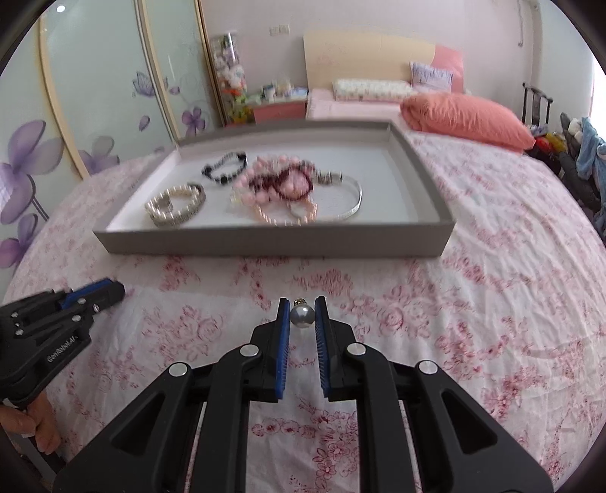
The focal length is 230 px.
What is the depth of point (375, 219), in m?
0.183
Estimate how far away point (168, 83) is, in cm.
111.9
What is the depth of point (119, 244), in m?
0.177
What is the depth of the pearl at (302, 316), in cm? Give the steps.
Physical size ≈ 1.3 cm
Edge pixels: (293, 306), (310, 325)
Size in pixels = √((310 − 293)² + (325 − 306)²) = 25 px
Depth = focal length × physical size / size in pixels = 230 × 1.3 / 25 = 12.0 cm
